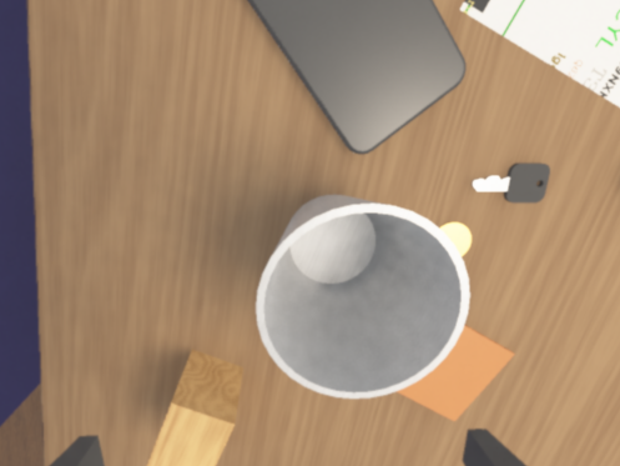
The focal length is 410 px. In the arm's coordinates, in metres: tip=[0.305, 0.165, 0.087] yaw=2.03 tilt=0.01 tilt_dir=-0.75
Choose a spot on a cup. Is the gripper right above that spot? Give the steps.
Cup: pixel (361, 297)
Where the gripper would land: (281, 258)
Gap right in the picture ~ 0.047 m
Gap up in the picture ~ -0.032 m
Picture right, in the arm's axes = (cos(yaw), sin(yaw)) = (cos(2.03), sin(2.03)) = (-0.443, 0.896)
Picture up, in the arm's axes = (-sin(yaw), cos(yaw)) = (-0.896, -0.443)
Move = gap right * picture right + gap up * picture up = 0.047 * (-0.443, 0.896) + (-0.032) * (-0.896, -0.443) = (0.008, 0.056) m
New position = tip + move = (0.305, 0.165) + (0.008, 0.056) = (0.313, 0.221) m
Length of the move = sqrt(0.008**2 + 0.056**2) = 0.057 m
Lined up (within 0.02 m)? 0.057 >= 0.02, so no
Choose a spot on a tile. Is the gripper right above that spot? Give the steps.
Tile: pixel (459, 375)
Where the gripper would land: (281, 258)
Gap right in the picture ~ 0.123 m
Gap up in the picture ~ -0.103 m
Picture right, in the arm's axes = (cos(yaw), sin(yaw)) = (cos(2.03), sin(2.03)) = (-0.443, 0.896)
Picture up, in the arm's axes = (-sin(yaw), cos(yaw)) = (-0.896, -0.443)
Move = gap right * picture right + gap up * picture up = 0.123 * (-0.443, 0.896) + (-0.103) * (-0.896, -0.443) = (0.038, 0.156) m
New position = tip + move = (0.305, 0.165) + (0.038, 0.156) = (0.343, 0.321) m
Length of the move = sqrt(0.038**2 + 0.156**2) = 0.161 m
Lined up (within 0.02 m)? 0.161 >= 0.02, so no
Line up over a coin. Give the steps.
Coin: pixel (458, 236)
Where the gripper would land: (281, 258)
Gap right in the picture ~ 0.110 m
Gap up in the picture ~ -0.004 m
Picture right, in the arm's axes = (cos(yaw), sin(yaw)) = (cos(2.03), sin(2.03)) = (-0.443, 0.896)
Picture up, in the arm's axes = (-sin(yaw), cos(yaw)) = (-0.896, -0.443)
Move = gap right * picture right + gap up * picture up = 0.110 * (-0.443, 0.896) + (-0.004) * (-0.896, -0.443) = (-0.045, 0.100) m
New position = tip + move = (0.305, 0.165) + (-0.045, 0.100) = (0.260, 0.265) m
Length of the move = sqrt((-0.045)**2 + 0.100**2) = 0.110 m
Lined up before moving (within 0.02 m)? 0.110 >= 0.02, so no
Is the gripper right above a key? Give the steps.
Key: pixel (518, 183)
Where the gripper would land: (281, 258)
Gap right in the picture ~ 0.140 m
Gap up in the picture ~ 0.028 m
Picture right, in the arm's axes = (cos(yaw), sin(yaw)) = (cos(2.03), sin(2.03)) = (-0.443, 0.896)
Picture up, in the arm's axes = (-sin(yaw), cos(yaw)) = (-0.896, -0.443)
Move = gap right * picture right + gap up * picture up = 0.140 * (-0.443, 0.896) + 0.028 * (-0.896, -0.443) = (-0.087, 0.113) m
New position = tip + move = (0.305, 0.165) + (-0.087, 0.113) = (0.218, 0.278) m
Length of the move = sqrt((-0.087)**2 + 0.113**2) = 0.143 m
Lined up (within 0.02 m)? 0.143 >= 0.02, so no
